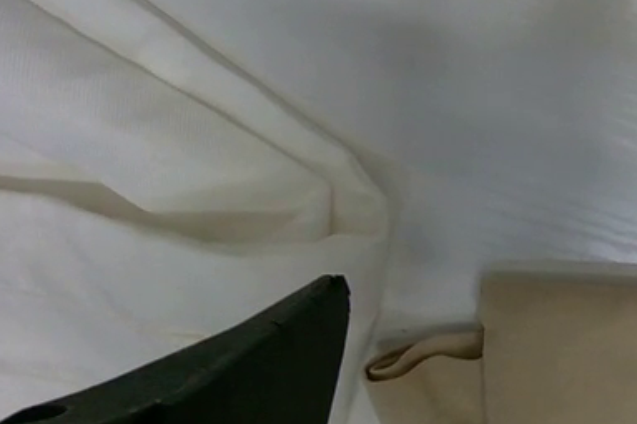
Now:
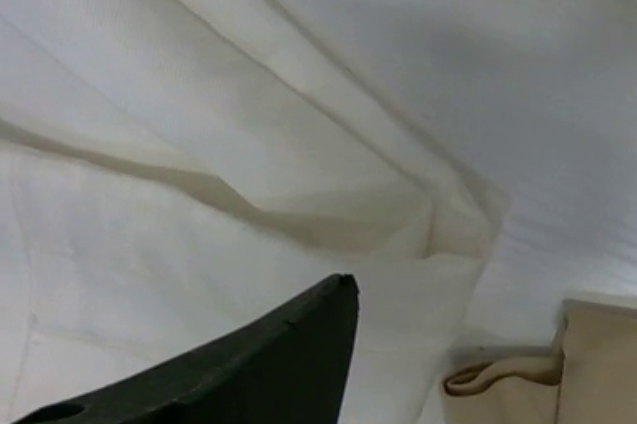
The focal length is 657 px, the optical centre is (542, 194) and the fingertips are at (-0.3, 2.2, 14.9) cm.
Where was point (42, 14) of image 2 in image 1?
out of view
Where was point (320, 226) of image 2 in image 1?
[213, 222]
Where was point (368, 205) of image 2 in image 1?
[264, 195]
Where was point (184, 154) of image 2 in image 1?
[61, 163]
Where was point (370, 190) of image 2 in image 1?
[261, 179]
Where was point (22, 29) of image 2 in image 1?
out of view
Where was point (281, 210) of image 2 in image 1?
[171, 209]
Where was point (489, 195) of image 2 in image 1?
[386, 171]
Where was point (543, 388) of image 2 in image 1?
[467, 363]
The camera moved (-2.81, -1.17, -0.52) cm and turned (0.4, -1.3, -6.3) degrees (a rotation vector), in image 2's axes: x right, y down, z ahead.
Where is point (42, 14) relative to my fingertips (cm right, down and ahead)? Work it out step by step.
Match in image 1: out of view, so can't triangulate
Estimated depth ≈ 19.0 cm
Right of the camera ≈ -14.7 cm
Down from the camera ≈ -5.3 cm
From the fingertips = (right, down, depth) - fingertips = (-14.7, -5.3, 19.0) - (-0.3, 2.2, 14.9) = (-14.4, -7.5, 4.1) cm
Between the fingers? no
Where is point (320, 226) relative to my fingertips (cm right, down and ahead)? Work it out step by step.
Match in image 1: (213, 222)
Lens distortion: small
Without the rotation = (213, 222) rotated by (-0.4, 1.3, 6.3) degrees = (230, 191)
Disparity in x = 230 - 320 = -90 px
Pixels from centre = 230 - 542 = -312 px
Depth = (focal length * move right - pixels from centre * move ahead) / disparity = (657 * (-2.81) - (-312) * (-0.52)) / (-90) = (-1846.17 - 162.24) / (-90) = -2008.41 / (-90) = 22.3 cm
Right of the camera = (x - centre x) * depth / focal length = (320 - 542) * 22.3 / 657 = -7.5 cm
Down from the camera = (y - centre y) * depth / focal length = (226 - 194) * 22.3 / 657 = 1.1 cm
From the fingertips = (right, down, depth) - fingertips = (-7.5, 1.1, 22.3) - (-0.3, 2.2, 14.9) = (-7.2, -1.1, 7.4) cm
Between the fingers? no
